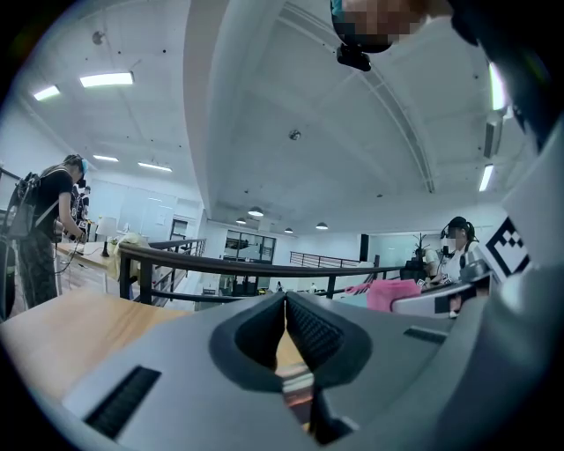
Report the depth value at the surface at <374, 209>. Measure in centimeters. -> Somewhere near 424.2 centimeters.
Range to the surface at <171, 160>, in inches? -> Its depth is about 128.8 inches.
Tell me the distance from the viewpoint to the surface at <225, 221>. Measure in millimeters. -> Maybe 5799 millimeters.
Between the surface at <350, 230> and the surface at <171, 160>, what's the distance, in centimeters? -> It comes to 678.1 centimeters.
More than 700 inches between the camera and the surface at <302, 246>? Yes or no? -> no
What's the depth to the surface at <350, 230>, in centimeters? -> The camera is 487.2 centimeters from the surface at <350, 230>.
